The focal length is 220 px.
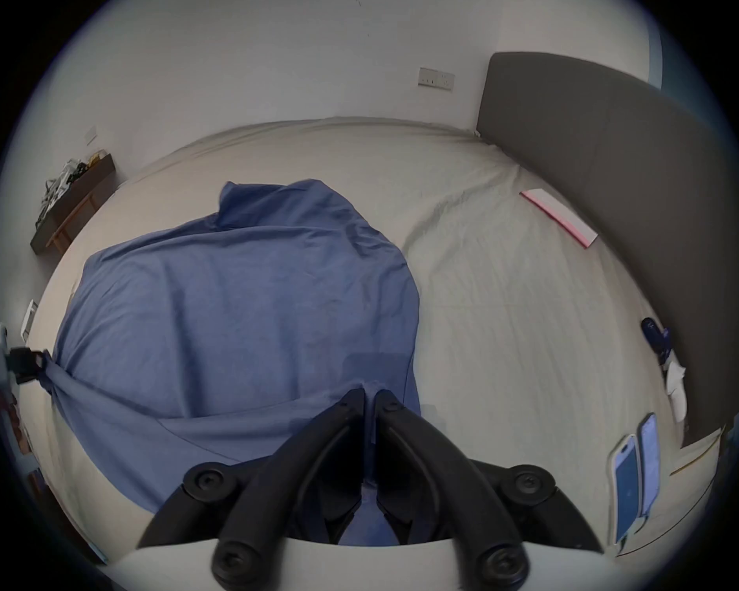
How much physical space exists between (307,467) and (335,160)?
0.528m

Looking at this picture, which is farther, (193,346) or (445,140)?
(445,140)

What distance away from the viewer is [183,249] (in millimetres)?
249

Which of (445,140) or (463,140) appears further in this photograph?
(463,140)

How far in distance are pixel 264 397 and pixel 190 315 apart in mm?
132

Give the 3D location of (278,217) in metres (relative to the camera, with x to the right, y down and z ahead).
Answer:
(-0.120, -0.102, 0.266)

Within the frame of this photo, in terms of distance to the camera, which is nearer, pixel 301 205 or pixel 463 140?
pixel 301 205

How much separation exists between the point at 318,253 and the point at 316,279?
0.123 feet

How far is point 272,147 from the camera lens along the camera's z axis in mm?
525

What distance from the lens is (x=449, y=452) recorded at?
0.057 metres

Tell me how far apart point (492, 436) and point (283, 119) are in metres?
1.271

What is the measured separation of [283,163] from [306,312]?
1.390 ft

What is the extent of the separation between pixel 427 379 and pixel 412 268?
0.400 feet

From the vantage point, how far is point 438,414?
151 millimetres

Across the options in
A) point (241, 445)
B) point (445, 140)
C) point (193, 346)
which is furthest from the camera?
point (445, 140)

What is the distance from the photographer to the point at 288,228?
10.02 inches

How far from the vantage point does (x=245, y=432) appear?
12.8cm

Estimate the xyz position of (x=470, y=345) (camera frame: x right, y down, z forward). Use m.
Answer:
(0.093, 0.046, 0.188)

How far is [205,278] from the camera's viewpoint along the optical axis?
21.9cm

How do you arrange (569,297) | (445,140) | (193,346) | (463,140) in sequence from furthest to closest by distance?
(463,140)
(445,140)
(569,297)
(193,346)

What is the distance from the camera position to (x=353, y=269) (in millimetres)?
230

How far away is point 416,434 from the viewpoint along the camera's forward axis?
0.068 metres

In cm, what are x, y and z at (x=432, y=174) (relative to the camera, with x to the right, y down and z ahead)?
(13.2, -25.7, 41.6)
